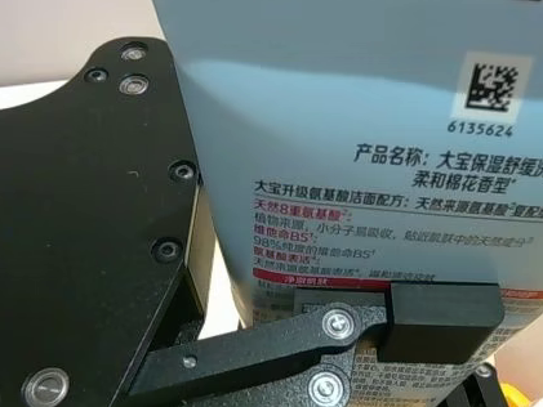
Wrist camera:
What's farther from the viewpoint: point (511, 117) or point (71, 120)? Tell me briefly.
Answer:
Looks like point (71, 120).
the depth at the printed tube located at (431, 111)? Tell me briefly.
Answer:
Roughly 57 millimeters.
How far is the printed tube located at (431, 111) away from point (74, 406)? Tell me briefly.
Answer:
About 58 millimeters apart.
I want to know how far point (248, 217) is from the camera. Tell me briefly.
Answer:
That's 73 millimeters.
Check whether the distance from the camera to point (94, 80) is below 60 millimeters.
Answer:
Nope
